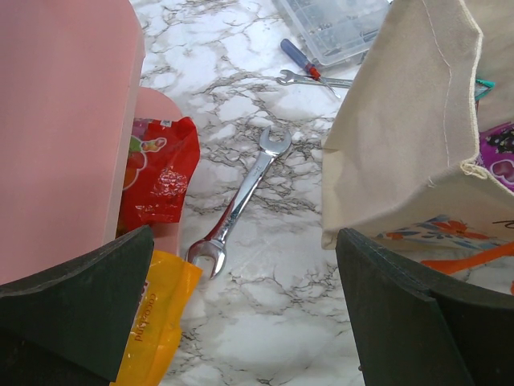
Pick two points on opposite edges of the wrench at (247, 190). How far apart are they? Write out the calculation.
Real size ≈ 18.0 cm
Opposite edges: (207, 256), (279, 140)
Size in pixels = sqrt((279 - 207)^2 + (256 - 140)^2) = 137 px
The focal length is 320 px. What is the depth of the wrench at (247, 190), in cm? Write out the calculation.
Depth = focal length * real size / size in pixels = 320 * 18.0 / 137 = 42.0 cm
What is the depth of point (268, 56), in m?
0.49
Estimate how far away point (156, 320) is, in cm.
29.8
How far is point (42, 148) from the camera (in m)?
0.22
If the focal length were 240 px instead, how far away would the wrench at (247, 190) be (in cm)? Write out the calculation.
Depth = focal length * real size / size in pixels = 240 * 18.0 / 137 = 31.5 cm
